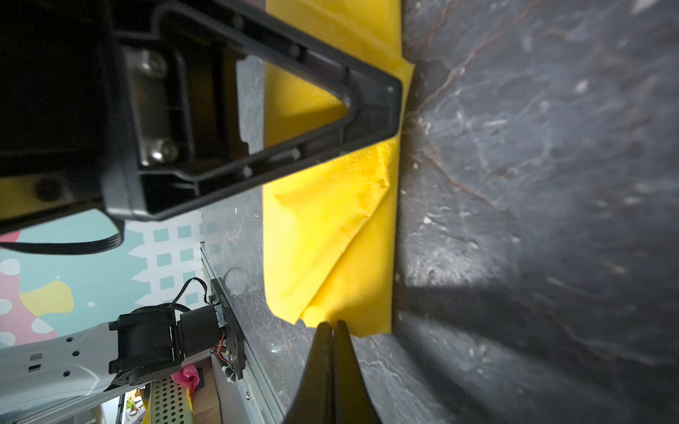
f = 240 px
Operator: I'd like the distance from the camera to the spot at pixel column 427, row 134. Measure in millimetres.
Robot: About 75 mm
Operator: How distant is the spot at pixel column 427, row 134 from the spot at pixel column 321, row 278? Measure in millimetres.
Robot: About 62 mm
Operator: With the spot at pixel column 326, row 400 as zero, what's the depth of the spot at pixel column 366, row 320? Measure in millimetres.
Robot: About 30 mm
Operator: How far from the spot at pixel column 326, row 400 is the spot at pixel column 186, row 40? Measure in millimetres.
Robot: About 98 mm
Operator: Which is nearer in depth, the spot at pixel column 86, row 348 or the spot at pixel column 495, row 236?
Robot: The spot at pixel column 495, row 236
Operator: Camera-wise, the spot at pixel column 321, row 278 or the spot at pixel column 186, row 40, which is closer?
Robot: The spot at pixel column 186, row 40
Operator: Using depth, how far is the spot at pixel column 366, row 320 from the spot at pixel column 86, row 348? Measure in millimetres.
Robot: About 365 mm
